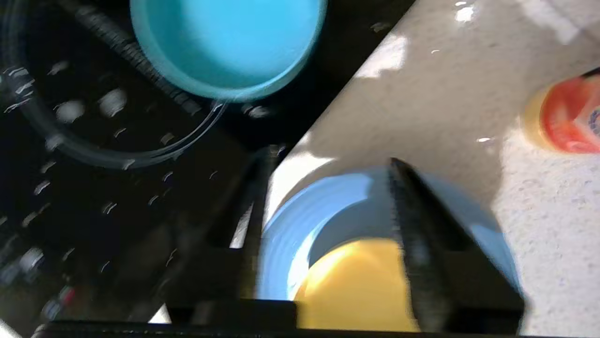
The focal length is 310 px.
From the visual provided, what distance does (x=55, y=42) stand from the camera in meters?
0.240

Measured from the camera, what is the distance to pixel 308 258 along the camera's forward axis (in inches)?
9.02

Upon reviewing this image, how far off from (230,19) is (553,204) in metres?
0.285

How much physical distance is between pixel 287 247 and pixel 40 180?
0.204m

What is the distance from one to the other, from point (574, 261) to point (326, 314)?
0.673 ft

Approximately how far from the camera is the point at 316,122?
23.7 cm

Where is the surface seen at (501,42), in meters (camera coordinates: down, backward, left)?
(-0.099, -0.229, -0.153)

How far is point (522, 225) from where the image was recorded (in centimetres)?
23.6

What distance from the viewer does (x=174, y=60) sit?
0.683ft

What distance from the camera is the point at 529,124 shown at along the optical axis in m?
0.229

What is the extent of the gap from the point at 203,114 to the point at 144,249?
11.7 centimetres

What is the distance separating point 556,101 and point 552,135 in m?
0.024

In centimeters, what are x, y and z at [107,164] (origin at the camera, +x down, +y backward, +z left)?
(-0.7, -24.0, 15.4)

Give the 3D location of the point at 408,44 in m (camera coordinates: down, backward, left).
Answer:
(-0.098, -0.231, -0.082)

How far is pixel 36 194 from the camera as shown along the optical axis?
241mm

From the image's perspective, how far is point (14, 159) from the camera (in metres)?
0.241

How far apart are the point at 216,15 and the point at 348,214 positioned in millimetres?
177

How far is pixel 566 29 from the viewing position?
0.229 metres
